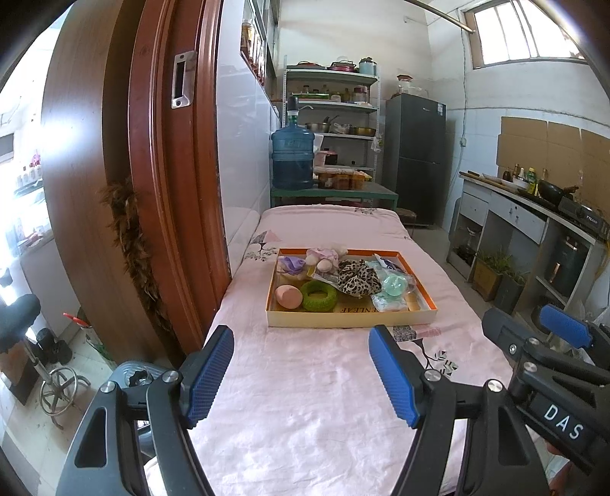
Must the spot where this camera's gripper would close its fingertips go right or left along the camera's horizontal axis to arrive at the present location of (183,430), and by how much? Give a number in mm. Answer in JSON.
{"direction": "left", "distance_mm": 36}

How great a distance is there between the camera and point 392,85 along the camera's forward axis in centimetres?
199.9

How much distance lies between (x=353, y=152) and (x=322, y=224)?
205.4 centimetres

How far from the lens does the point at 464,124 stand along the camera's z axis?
167.5 cm

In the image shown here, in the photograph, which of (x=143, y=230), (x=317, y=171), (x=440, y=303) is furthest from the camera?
(x=317, y=171)

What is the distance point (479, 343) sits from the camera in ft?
1.035

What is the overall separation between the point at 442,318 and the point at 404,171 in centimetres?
219.6

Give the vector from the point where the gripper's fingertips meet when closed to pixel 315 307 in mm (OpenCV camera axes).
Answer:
(23, 35, 264)

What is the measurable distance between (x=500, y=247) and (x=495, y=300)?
41.9 centimetres

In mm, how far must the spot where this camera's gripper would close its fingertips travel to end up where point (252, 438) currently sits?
183

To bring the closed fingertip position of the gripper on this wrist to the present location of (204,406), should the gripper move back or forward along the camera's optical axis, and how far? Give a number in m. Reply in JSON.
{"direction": "back", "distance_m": 0.060}

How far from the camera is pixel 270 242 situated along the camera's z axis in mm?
672

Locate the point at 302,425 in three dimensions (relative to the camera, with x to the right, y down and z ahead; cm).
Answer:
(0.0, 18.3, 22.4)

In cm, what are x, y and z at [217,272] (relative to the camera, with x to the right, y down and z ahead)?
(-16.4, 1.2, 43.7)

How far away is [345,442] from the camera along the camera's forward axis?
0.668 feet

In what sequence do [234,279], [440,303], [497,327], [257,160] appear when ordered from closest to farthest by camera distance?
[497,327] → [440,303] → [234,279] → [257,160]

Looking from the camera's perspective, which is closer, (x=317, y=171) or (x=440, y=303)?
(x=440, y=303)

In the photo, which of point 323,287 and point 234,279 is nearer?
point 323,287

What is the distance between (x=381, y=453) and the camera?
0.185 meters

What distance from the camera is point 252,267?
1.784ft

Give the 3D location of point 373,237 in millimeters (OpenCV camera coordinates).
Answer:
(225, -92, 714)

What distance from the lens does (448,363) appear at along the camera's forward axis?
0.292m

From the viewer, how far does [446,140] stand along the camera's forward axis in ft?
6.739

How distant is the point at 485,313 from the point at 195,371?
157mm

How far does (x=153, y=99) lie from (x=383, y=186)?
2549 millimetres

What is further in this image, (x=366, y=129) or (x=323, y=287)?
(x=366, y=129)

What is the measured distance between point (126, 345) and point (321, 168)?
1.374 m
